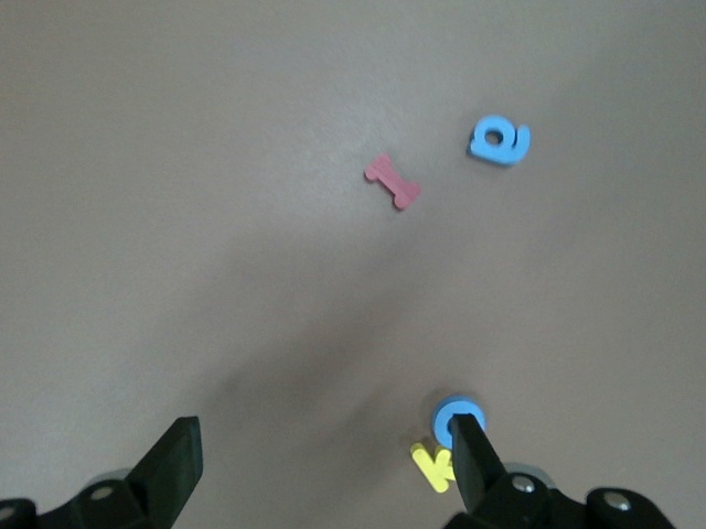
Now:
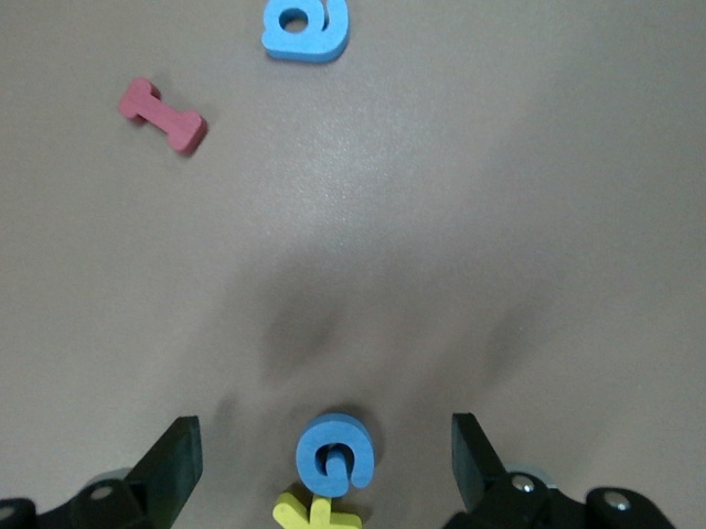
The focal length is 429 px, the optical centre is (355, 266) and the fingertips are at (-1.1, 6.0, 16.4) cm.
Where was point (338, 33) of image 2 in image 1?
[520, 152]
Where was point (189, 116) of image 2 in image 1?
[412, 186]
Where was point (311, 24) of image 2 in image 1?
[505, 142]
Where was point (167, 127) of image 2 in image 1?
[395, 190]
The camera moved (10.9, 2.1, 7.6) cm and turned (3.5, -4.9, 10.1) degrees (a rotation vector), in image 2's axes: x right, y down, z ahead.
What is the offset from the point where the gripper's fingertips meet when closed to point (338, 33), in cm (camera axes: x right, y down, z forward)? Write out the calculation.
Match in image 1: (520, 152)
Lens distortion: small
Corrected for the turn = (520, 152) rotated by (-3.5, 4.9, -10.1) degrees = (539, 145)
Disparity in x = 539 − 338 = 201 px
Pixels from centre = 539 − 355 = 184 px
Depth = (focal length × move right − pixels from centre × move ahead) / disparity = (429 × 10.9 − 184 × 7.6) / 201 = (4676.1 − 1398.4) / 201 = 3277.7 / 201 = 16.3 cm
Right of the camera ≈ -0.7 cm
Down from the camera ≈ -9.0 cm
From the fingertips = (right, down, depth) − fingertips = (-0.7, -9.0, 16.3) − (-1.1, 6.0, 16.4) = (0.4, -15.0, -0.1) cm
If I closed now, would that point be between the fingertips? no
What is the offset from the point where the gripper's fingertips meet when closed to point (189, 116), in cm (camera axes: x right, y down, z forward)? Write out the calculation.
Match in image 1: (412, 186)
Lens distortion: small
Corrected for the turn = (412, 186) rotated by (-3.5, 4.9, -10.1) degrees = (436, 200)
Disparity in x = 436 − 189 = 247 px
Pixels from centre = 436 − 355 = 81 px
Depth = (focal length × move right − pixels from centre × move ahead) / disparity = (429 × 10.9 − 81 × 7.6) / 247 = (4676.1 − 615.6) / 247 = 4060.5 / 247 = 16.4 cm
Right of the camera = (x − centre x) × depth / focal length = (189 − 355) × 16.4 / 429 = -6.3 cm
Down from the camera = (y − centre y) × depth / focal length = (116 − 266) × 16.4 / 429 = -5.7 cm
From the fingertips = (right, down, depth) − fingertips = (-6.3, -5.7, 16.4) − (-1.1, 6.0, 16.4) = (-5.2, -11.7, 0.0) cm
If I closed now, would that point be between the fingertips? no
